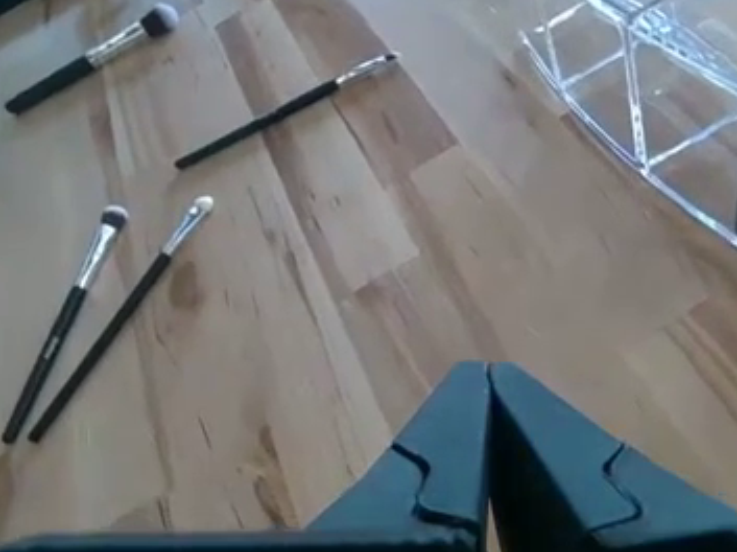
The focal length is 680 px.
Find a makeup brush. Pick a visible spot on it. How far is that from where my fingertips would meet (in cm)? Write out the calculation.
Where the fingertips would meet: at (496, 386), depth ≈ 10.9 cm
Makeup brush: at (159, 19), depth ≈ 48.8 cm
Forward = object depth − fingertip depth = 48.8 − 10.9 = 37.9 cm
Right of the fingertips ≈ -20.7 cm
Down from the fingertips ≈ -19.9 cm
Straight-line distance = √(forward² + right² + down²) = √(37.9² + (-20.7)² + (-19.9)²) = 47.5 cm
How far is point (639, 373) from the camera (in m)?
0.241
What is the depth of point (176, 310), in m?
0.330
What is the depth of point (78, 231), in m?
0.390
